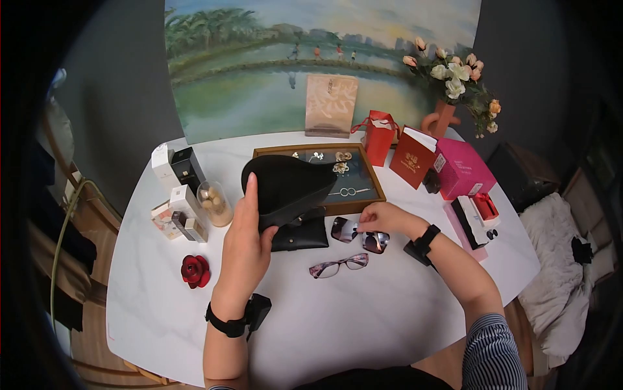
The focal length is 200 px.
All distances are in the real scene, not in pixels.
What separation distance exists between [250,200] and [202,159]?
21.83 inches

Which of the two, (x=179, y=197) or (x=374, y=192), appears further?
(x=374, y=192)

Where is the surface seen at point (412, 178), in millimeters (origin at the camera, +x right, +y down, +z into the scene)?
(264, -90, 591)

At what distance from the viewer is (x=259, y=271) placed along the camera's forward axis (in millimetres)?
236

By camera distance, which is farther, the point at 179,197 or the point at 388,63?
the point at 388,63

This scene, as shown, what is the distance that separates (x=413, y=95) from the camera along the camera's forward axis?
2.118 feet

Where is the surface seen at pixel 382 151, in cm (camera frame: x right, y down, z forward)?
(17.0, -17.1, 59.5)

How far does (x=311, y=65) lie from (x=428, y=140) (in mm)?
446

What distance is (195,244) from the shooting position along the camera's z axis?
41.4 cm

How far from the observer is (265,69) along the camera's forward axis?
0.52m

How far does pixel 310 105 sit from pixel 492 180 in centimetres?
69.7

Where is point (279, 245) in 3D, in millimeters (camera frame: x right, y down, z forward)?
(-108, 84, 424)

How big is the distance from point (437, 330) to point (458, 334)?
0.07 m

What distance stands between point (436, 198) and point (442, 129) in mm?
292

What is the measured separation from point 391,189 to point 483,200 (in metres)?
0.31

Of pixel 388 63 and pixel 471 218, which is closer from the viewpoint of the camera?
pixel 471 218

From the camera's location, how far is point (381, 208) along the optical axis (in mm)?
415

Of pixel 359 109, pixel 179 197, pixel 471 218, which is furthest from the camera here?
pixel 359 109

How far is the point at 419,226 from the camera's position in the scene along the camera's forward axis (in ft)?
1.15

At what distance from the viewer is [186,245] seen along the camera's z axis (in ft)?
1.31

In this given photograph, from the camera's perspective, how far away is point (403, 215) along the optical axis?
15.06 inches

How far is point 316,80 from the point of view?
0.55 m

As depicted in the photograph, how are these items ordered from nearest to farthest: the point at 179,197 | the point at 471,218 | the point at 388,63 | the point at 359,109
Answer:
the point at 179,197 → the point at 471,218 → the point at 388,63 → the point at 359,109
